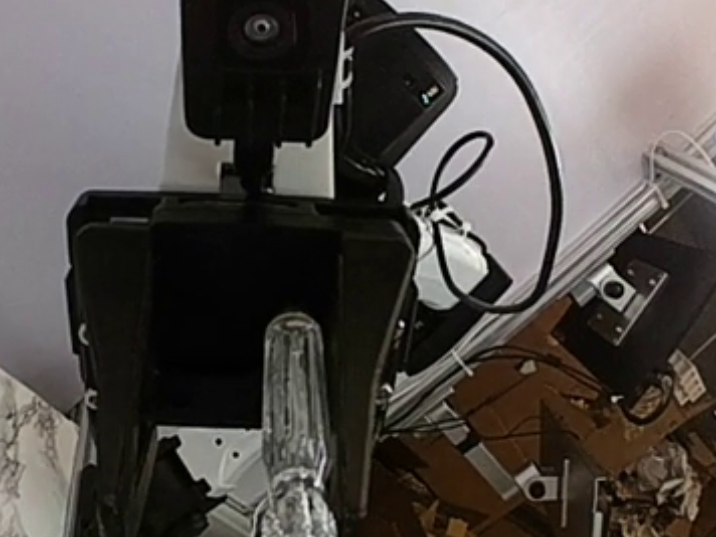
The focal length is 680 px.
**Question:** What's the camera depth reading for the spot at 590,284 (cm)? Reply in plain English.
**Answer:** 85.4 cm, roughly.

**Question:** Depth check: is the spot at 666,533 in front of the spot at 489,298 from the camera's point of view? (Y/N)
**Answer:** N

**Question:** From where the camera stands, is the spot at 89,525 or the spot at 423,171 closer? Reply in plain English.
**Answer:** The spot at 89,525, I think.

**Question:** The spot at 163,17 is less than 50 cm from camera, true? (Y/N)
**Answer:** N

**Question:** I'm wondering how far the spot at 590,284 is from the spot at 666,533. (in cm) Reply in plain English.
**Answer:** Roughly 305.4 cm.

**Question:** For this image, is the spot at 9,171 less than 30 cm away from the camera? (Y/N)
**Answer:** N

